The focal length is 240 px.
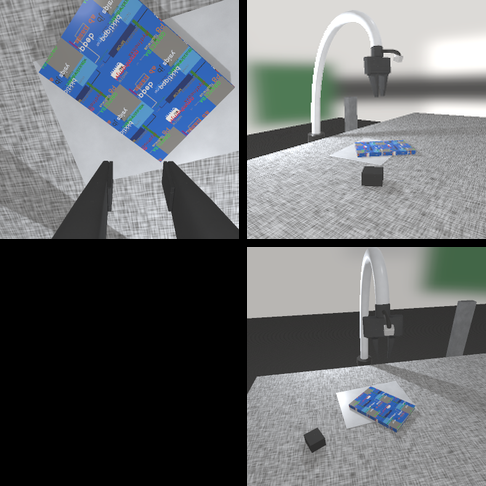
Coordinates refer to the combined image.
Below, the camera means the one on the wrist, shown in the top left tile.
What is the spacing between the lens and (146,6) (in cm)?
32.5

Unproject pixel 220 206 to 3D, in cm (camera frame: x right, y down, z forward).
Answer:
(18.6, 15.9, 43.0)

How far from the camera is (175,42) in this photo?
32.2 centimetres

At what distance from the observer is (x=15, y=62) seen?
36.1 cm

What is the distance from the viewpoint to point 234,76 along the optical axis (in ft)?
1.141

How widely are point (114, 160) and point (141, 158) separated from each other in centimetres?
4.6

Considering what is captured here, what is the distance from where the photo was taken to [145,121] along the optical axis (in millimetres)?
363

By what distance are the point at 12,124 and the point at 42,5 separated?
7.44 inches

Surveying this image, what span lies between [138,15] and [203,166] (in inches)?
10.26

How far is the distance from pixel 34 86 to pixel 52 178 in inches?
6.54

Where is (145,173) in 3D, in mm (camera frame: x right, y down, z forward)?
(46, 95, 415)

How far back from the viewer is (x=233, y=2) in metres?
0.316

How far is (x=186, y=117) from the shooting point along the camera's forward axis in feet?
1.172

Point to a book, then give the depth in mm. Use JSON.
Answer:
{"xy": [134, 71], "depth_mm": 338}

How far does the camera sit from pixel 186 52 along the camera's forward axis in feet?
1.068
